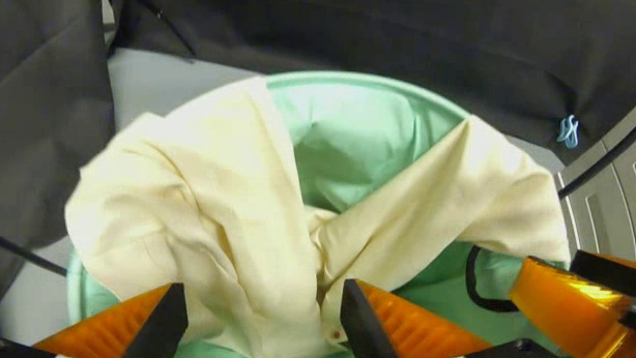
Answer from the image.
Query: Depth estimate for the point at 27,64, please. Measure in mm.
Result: The point at 27,64 sits about 397 millimeters away.
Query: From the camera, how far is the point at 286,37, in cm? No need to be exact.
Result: Estimated at 78 centimeters.
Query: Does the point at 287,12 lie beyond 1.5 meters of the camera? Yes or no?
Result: No.
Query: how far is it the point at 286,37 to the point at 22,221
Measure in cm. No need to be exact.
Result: Somewhere around 80 centimeters.
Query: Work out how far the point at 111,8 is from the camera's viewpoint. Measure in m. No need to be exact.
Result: Somewhere near 0.65 meters.
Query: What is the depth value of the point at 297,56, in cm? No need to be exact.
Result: Around 83 centimeters.
